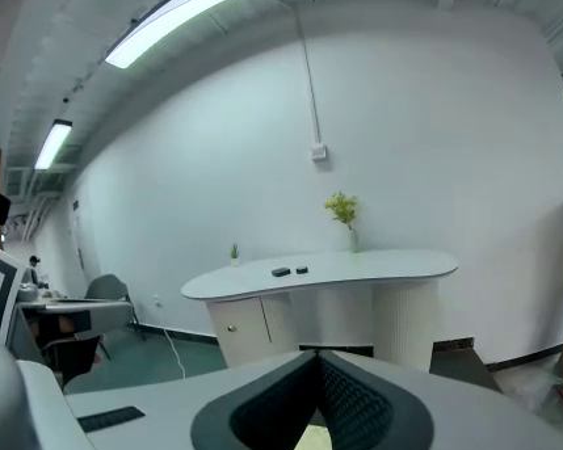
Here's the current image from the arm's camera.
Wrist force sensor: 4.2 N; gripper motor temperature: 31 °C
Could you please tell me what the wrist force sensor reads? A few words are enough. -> 4.2 N
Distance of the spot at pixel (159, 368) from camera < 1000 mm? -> Nope
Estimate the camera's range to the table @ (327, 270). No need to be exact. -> 737 mm
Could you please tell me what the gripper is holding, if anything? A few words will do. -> Nothing that I can see
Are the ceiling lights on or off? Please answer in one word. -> On
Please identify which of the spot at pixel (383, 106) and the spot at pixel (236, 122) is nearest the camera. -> The spot at pixel (383, 106)
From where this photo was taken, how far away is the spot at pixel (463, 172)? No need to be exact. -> 782 mm
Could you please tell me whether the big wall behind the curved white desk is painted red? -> No, that wall is white.
